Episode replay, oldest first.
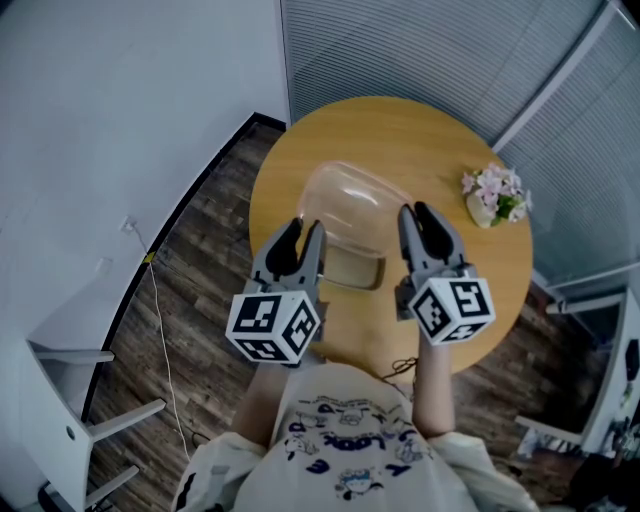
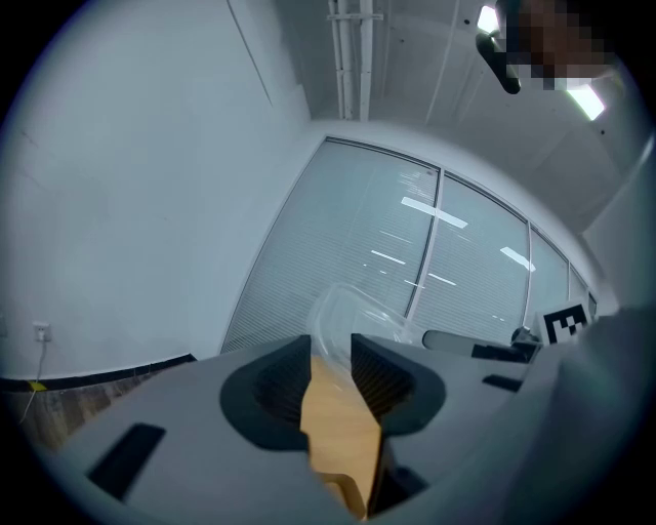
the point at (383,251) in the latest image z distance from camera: 913 mm.
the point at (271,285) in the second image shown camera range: 933 mm.
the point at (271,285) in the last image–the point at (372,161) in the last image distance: 1187 mm.
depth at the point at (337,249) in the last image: 942 mm.
